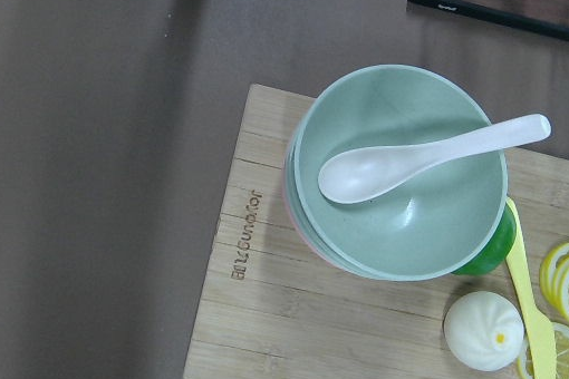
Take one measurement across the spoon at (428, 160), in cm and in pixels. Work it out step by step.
Actual span ≈ 14.7 cm
Edge pixels: (319, 183), (547, 137)
Span in the image = √((547 - 319)² + (183 - 137)²) = 233 px
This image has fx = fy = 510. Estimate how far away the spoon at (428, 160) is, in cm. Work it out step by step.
Depth = focal length × actual span / span in the image = 510 × 14.7 / 233 = 32.2 cm
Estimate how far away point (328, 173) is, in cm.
35.7
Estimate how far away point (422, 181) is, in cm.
37.0
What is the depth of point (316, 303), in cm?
40.7
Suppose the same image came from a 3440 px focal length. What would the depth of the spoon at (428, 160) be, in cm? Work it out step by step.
Depth = focal length × actual span / span in the image = 3440 × 14.7 / 233 = 217.0 cm
